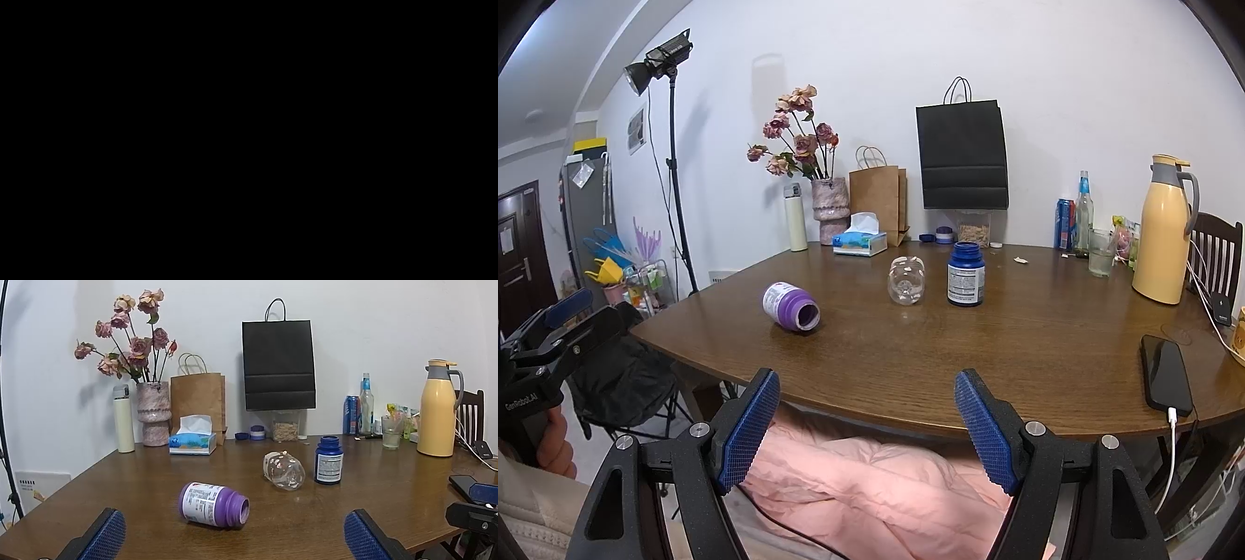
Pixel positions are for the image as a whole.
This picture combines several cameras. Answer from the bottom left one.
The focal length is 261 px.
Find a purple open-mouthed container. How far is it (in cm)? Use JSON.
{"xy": [214, 505], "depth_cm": 36.8}
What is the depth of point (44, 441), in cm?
103.7
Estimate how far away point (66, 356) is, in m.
0.963
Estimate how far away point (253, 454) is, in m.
0.815
